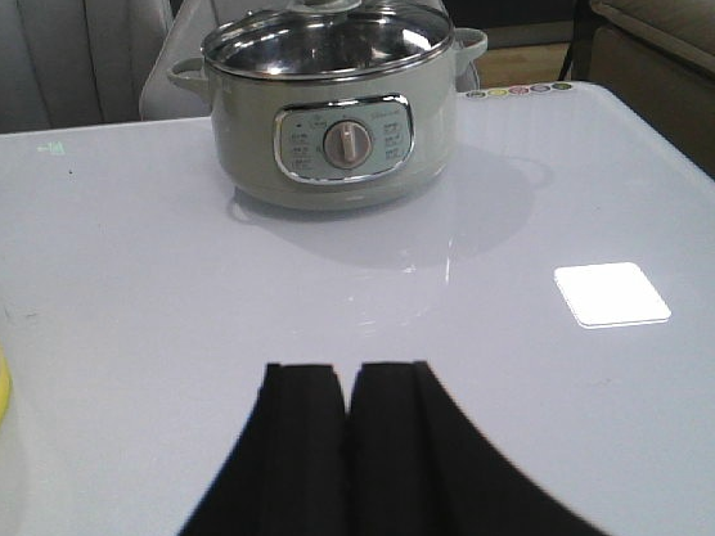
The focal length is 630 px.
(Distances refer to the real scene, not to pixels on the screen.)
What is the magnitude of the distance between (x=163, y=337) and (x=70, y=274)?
137mm

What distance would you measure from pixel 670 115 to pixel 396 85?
1074 mm

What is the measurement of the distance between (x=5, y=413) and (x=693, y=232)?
1.801ft

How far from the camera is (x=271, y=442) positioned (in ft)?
0.306

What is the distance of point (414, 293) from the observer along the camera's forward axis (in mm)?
495

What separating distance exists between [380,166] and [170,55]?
507 millimetres

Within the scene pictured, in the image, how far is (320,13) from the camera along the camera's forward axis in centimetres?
56.7

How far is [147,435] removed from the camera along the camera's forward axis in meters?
0.400

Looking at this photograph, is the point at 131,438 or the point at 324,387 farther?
the point at 131,438

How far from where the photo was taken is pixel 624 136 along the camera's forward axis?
0.707m

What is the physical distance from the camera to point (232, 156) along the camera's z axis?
58.3cm

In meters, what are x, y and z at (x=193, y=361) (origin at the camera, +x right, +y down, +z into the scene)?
(-0.117, 0.067, 0.451)

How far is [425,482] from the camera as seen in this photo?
0.090 meters

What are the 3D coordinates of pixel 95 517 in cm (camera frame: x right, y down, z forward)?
(-14.5, 13.7, 35.5)

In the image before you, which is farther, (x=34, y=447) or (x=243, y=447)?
(x=34, y=447)

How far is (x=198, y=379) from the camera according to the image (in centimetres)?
43.6

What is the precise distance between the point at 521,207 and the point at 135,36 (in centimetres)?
105.2

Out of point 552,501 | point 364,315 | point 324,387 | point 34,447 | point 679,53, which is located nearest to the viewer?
point 552,501

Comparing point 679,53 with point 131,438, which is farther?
point 679,53

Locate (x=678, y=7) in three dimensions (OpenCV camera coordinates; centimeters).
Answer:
(69.0, -56.2, 137.1)

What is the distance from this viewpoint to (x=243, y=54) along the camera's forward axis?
0.583 m

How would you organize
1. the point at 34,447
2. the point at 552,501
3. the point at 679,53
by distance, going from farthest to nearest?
1. the point at 679,53
2. the point at 34,447
3. the point at 552,501

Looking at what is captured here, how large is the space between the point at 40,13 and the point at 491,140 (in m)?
1.163
